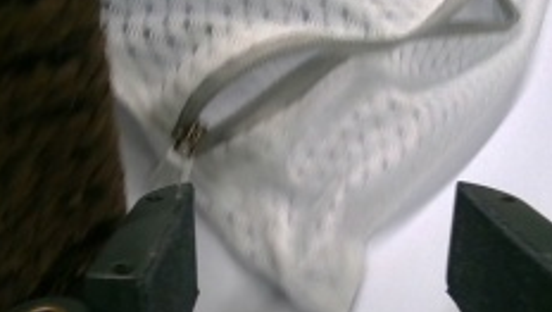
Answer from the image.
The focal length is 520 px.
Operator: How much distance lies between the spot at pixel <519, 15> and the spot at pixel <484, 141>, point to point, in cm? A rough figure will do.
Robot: about 7 cm
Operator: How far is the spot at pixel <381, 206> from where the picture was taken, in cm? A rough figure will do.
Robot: about 15 cm
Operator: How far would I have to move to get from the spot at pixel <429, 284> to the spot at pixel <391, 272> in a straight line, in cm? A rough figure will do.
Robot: about 1 cm
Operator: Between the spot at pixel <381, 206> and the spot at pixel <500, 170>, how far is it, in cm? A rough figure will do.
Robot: about 5 cm
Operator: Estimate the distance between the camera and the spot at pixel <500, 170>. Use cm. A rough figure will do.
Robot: about 18 cm
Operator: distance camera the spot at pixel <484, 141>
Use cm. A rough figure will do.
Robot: about 18 cm
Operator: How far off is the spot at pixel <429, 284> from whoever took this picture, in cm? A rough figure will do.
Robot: about 14 cm
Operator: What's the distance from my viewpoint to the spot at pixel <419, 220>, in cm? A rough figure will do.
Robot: about 16 cm
